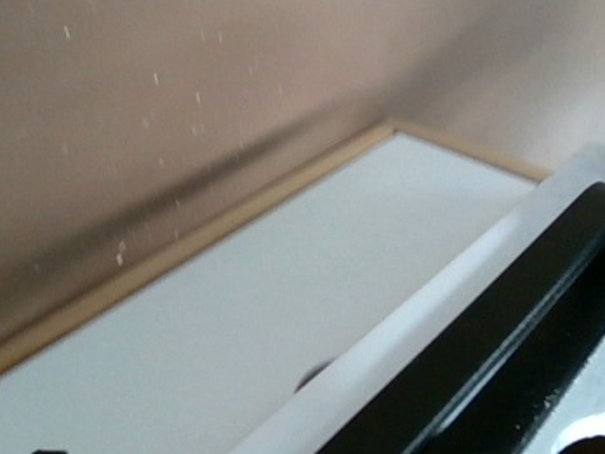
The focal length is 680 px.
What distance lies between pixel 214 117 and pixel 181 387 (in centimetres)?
11.1

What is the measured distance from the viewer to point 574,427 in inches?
8.04

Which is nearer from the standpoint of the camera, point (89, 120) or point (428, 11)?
point (89, 120)

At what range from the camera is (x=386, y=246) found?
0.308 meters

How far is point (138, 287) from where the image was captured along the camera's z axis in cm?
28.3

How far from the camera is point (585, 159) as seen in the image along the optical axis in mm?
310

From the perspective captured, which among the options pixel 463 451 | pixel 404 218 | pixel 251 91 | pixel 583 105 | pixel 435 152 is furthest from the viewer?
pixel 583 105

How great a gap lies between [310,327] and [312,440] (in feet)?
0.268

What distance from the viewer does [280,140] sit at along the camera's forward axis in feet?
1.061

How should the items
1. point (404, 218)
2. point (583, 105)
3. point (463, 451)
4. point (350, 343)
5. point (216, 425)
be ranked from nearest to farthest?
point (463, 451), point (216, 425), point (350, 343), point (404, 218), point (583, 105)

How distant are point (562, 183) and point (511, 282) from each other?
10.4 centimetres

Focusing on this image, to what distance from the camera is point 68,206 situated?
24.4 cm

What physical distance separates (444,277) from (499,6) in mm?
272

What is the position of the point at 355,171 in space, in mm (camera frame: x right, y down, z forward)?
(27, -29, 349)

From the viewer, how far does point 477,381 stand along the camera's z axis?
179 millimetres

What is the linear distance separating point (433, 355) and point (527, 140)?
1.455 feet

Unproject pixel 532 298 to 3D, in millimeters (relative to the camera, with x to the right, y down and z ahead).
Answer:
(69, 21, 201)

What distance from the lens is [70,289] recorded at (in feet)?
0.858

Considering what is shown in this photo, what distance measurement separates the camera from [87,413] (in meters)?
0.239

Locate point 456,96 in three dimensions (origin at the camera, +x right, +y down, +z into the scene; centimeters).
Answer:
(10.2, -8.7, 44.5)

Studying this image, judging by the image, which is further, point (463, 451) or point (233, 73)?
point (233, 73)

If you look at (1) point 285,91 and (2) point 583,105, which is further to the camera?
(2) point 583,105

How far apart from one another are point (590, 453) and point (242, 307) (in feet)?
0.460
